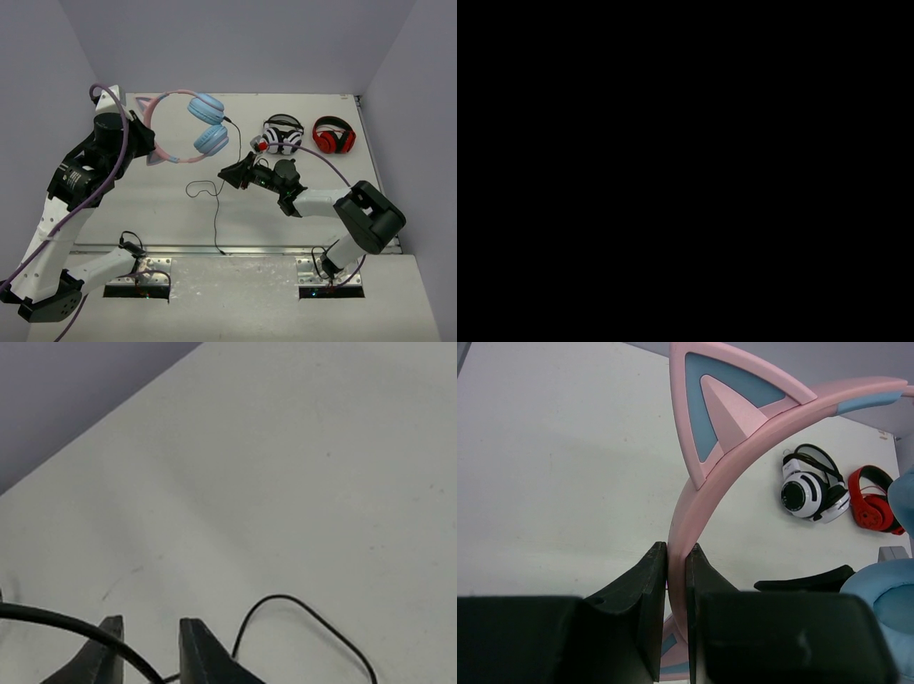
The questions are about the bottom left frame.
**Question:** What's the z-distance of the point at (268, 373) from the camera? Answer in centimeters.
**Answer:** That's 55.0cm.

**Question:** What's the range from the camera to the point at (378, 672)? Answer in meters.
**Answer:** About 0.309m from the camera.

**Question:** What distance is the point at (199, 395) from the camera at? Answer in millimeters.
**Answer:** It's about 577mm away.

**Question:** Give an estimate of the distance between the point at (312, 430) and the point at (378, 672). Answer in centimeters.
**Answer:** It comes to 22.3cm.

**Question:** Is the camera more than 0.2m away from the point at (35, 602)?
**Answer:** yes

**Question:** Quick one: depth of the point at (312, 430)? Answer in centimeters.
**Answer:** The point at (312, 430) sits about 46.8cm away.

